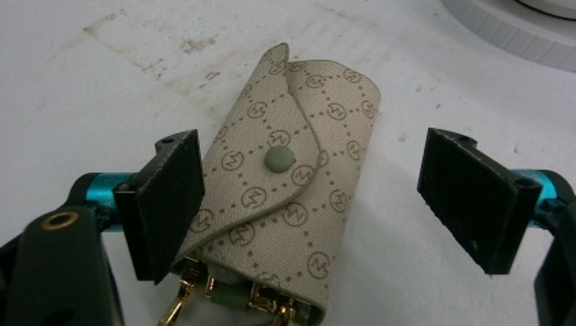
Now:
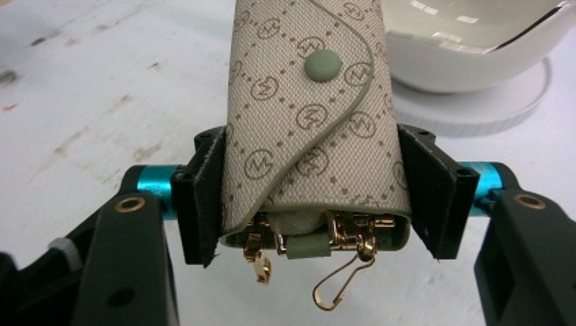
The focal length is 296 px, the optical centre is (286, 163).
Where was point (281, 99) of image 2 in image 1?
moved
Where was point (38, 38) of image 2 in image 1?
out of view
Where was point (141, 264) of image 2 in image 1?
on the gripper
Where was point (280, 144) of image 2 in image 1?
moved
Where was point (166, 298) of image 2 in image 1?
on the gripper
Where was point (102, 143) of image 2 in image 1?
[142, 28]
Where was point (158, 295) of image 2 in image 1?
on the gripper
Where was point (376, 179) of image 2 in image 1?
moved
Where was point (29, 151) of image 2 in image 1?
[50, 27]
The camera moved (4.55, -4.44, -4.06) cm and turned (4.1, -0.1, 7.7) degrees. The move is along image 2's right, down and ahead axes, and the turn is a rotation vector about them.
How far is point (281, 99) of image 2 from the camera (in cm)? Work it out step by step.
Same point in image 1: it moved, so can't triangulate
Depth by eye ≈ 9.4 cm
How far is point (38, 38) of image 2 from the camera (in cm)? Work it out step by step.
Same point in image 1: out of view, so can't triangulate
Depth by eye ≈ 34.9 cm
